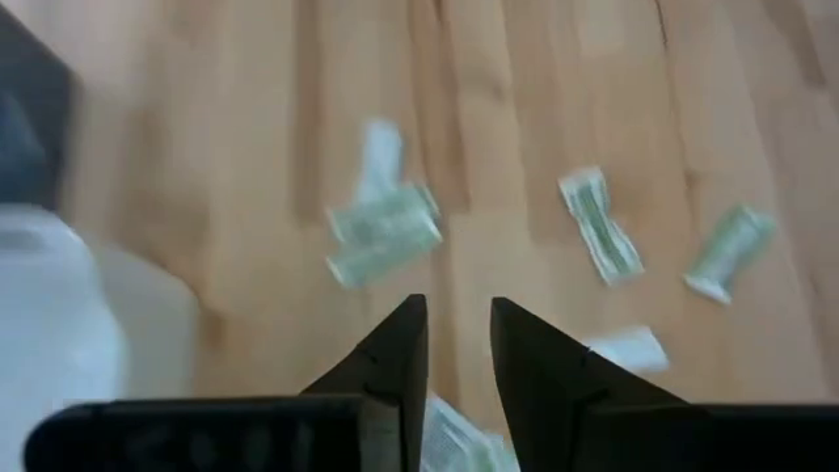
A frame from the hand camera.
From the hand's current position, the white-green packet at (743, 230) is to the right.
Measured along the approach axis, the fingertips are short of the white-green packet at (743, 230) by 4.5 inches.
